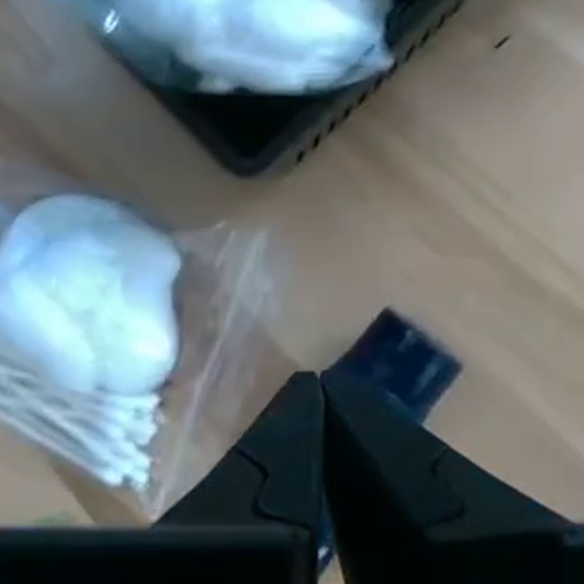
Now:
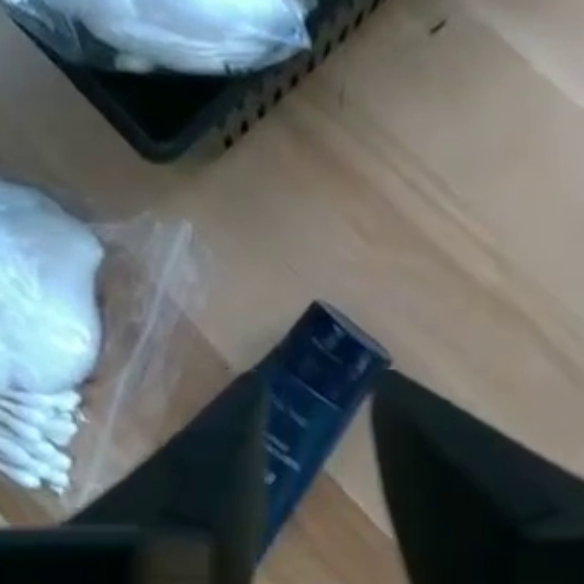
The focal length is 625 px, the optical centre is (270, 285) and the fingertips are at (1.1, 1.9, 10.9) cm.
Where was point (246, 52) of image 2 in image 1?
[325, 72]
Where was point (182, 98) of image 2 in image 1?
[263, 116]
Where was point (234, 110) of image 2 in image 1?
[310, 126]
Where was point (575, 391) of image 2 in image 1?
out of view
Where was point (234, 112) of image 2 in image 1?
[310, 128]
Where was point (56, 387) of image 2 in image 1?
[138, 390]
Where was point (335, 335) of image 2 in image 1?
[406, 342]
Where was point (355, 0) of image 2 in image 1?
[424, 21]
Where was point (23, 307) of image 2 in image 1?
[108, 314]
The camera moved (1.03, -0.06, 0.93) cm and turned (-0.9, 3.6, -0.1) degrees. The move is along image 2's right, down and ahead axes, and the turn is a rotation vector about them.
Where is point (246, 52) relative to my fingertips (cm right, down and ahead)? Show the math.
Match in image 1: (325, 72)
Lens distortion: small
Corrected for the turn = (325, 72) rotated by (0.9, -3.6, 0.1) degrees = (286, 62)
Disparity in x = 286 − 246 = 40 px
Pixels from centre = 286 − 270 = 16 px
Depth = (focal length × move right − pixels from centre × move ahead) ÷ disparity = (625 × 1.03 − 16 × 0.93) ÷ 40 = (643.75 − 14.88) ÷ 40 = 628.87 ÷ 40 = 15.7 cm
Right of the camera = (x − centre x) × depth ÷ focal length = (246 − 270) × 15.7 ÷ 625 = -0.6 cm
Down from the camera = (y − centre y) × depth ÷ focal length = (52 − 285) × 15.7 ÷ 625 = -5.9 cm
From the fingertips = (right, down, depth) − fingertips = (-0.6, -5.9, 15.7) − (1.1, 1.9, 10.9) = (-1.7, -7.8, 4.8) cm
If I closed now, would that point be between the fingertips? no
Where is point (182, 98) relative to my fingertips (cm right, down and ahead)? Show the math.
Match in image 1: (263, 116)
Lens distortion: small
Corrected for the turn = (263, 116) rotated by (0.9, -3.6, 0.1) degrees = (224, 105)
Disparity in x = 224 − 182 = 42 px
Pixels from centre = 224 − 270 = -46 px
Depth = (focal length × move right − pixels from centre × move ahead) ÷ disparity = (625 × 1.03 − (-46) × 0.93) ÷ 42 = (643.75 − (-42.78)) ÷ 42 = 686.53 ÷ 42 = 16.3 cm
Right of the camera = (x − centre x) × depth ÷ focal length = (182 − 270) × 16.3 ÷ 625 = -2.3 cm
Down from the camera = (y − centre y) × depth ÷ focal length = (98 − 285) × 16.3 ÷ 625 = -4.9 cm
From the fingertips = (right, down, depth) − fingertips = (-2.3, -4.9, 16.3) − (1.1, 1.9, 10.9) = (-3.4, -6.8, 5.4) cm
If I closed now, would that point be between the fingertips? no
